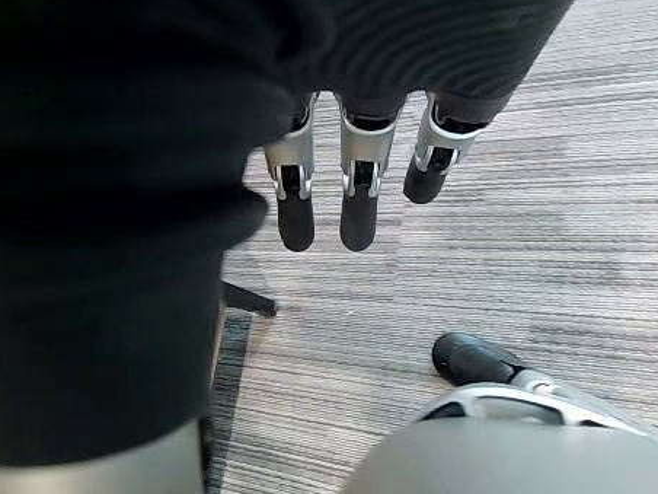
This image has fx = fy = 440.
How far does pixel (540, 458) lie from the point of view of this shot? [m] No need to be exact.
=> Somewhere near 0.13m.
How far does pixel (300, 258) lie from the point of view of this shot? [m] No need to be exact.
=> Somewhere near 0.67m.
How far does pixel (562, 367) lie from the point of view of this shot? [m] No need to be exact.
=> Somewhere near 0.49m.
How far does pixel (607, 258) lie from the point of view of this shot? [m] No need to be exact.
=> Somewhere near 0.50m.
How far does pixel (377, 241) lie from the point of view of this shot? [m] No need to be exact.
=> Somewhere near 0.62m.
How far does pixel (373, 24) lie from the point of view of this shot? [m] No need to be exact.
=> Somewhere near 0.06m.
